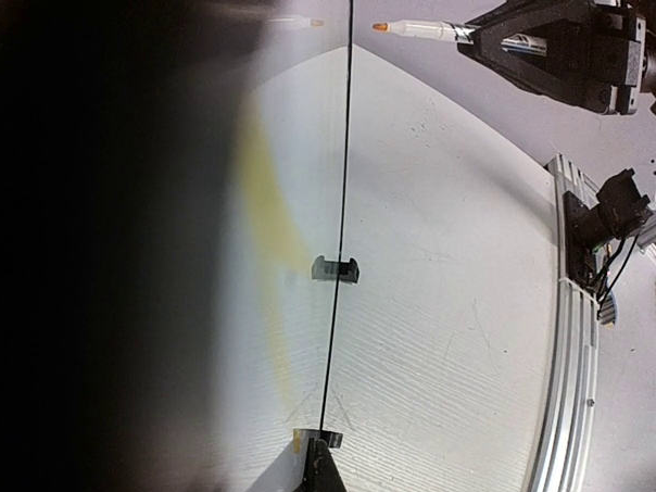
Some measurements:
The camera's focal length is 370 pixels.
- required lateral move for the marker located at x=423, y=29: Right
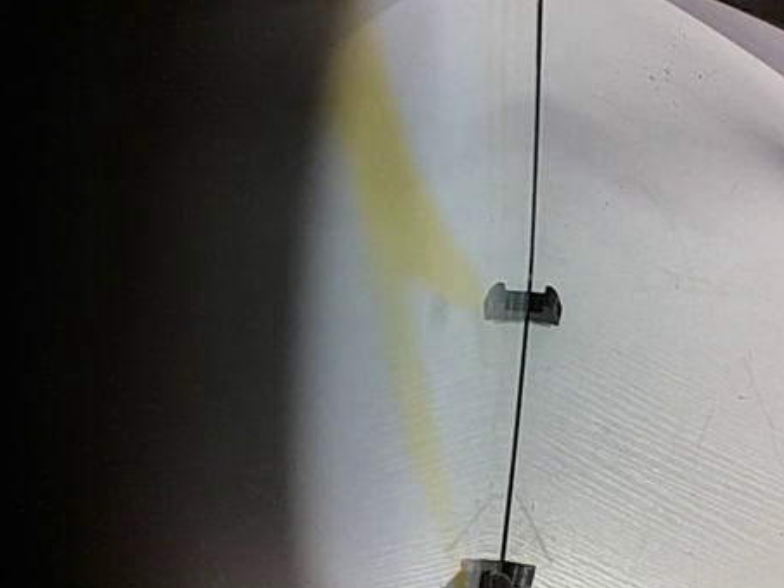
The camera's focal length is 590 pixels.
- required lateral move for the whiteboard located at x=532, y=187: Right
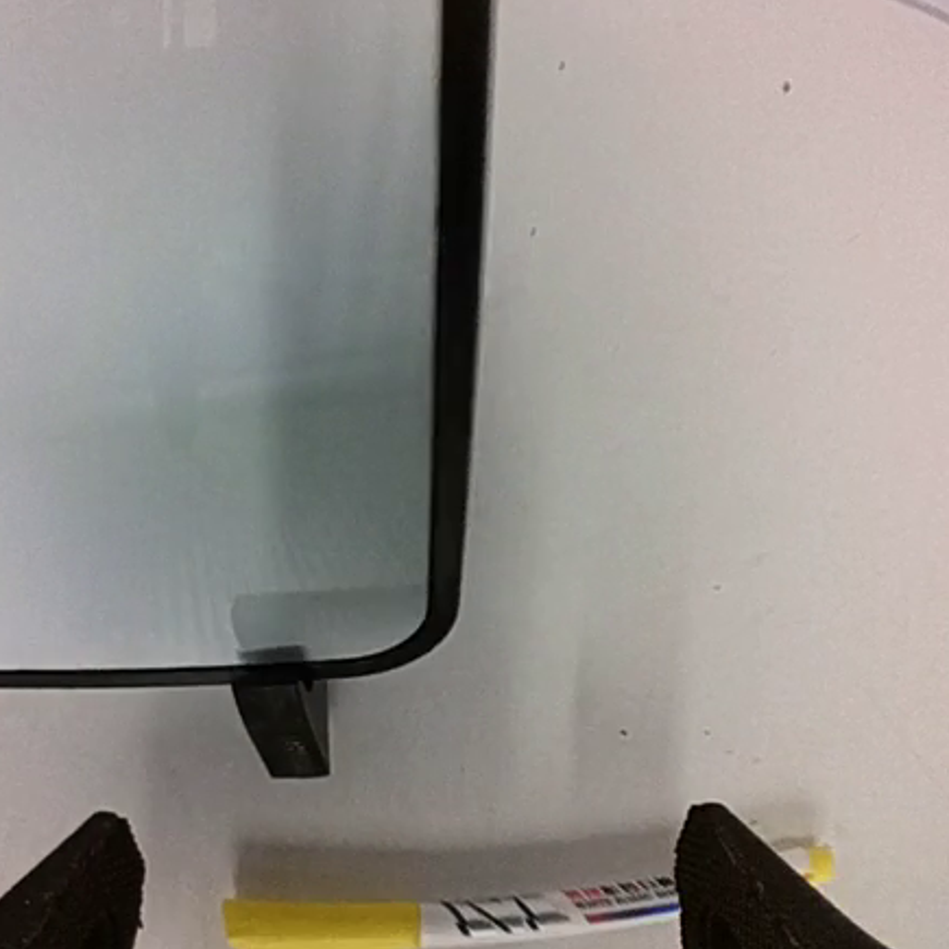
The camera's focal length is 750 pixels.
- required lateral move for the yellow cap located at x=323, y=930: Left
